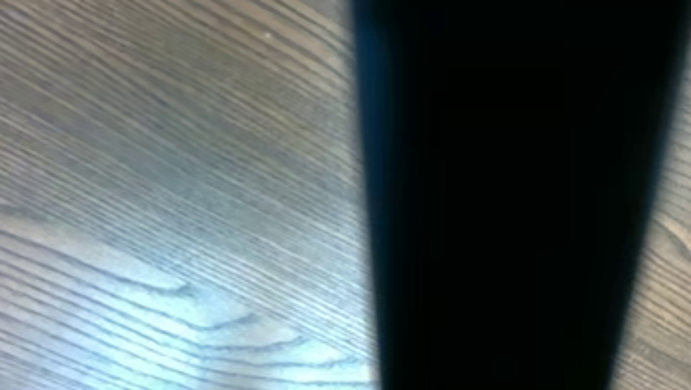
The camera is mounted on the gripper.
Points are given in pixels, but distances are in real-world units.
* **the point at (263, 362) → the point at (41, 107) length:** 7.0 inches
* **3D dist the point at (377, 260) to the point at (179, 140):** 4.8 inches
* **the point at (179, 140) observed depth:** 12.9 inches
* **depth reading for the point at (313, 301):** 13.9 inches
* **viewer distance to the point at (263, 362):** 14.4 inches
